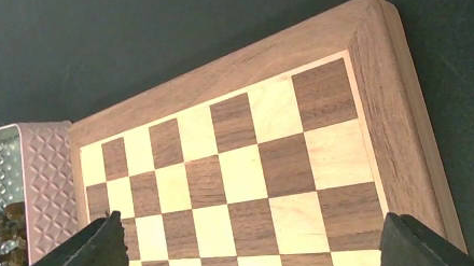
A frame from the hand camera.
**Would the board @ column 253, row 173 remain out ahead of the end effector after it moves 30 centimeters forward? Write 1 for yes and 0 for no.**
0

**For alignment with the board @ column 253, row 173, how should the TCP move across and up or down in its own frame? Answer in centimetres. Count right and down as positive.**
0.2, 7.2

